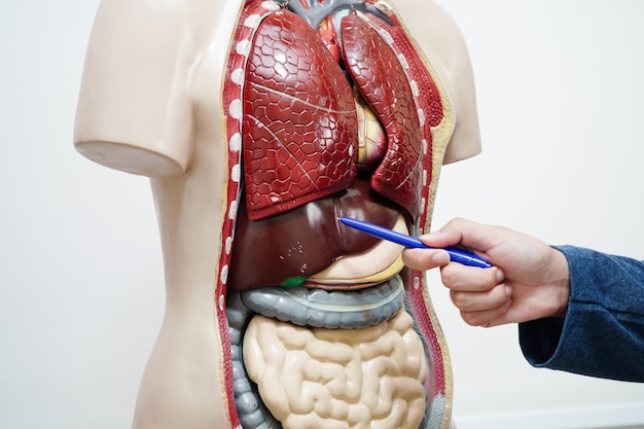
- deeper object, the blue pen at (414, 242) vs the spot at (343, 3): spot at (343, 3)
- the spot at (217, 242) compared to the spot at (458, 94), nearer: spot at (217, 242)
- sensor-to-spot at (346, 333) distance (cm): 107
